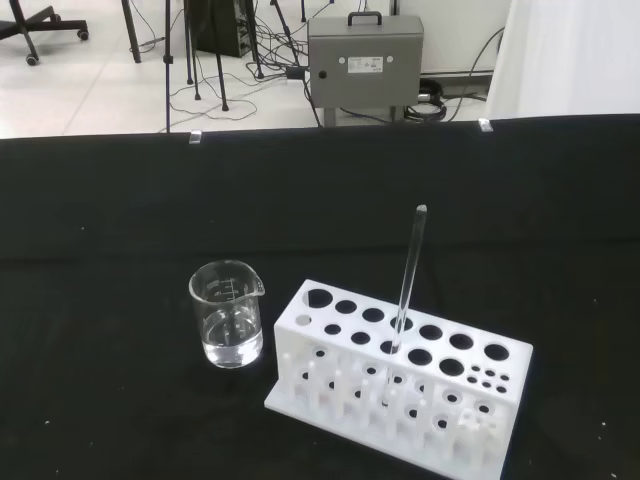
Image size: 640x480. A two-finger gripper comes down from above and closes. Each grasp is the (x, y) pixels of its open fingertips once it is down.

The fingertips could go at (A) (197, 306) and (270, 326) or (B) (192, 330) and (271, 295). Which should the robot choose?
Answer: B

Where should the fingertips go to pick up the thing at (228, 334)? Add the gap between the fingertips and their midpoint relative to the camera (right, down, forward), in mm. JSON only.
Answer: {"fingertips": [[184, 308], [271, 293]], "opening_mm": 90, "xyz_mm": [-98, 62, 631]}

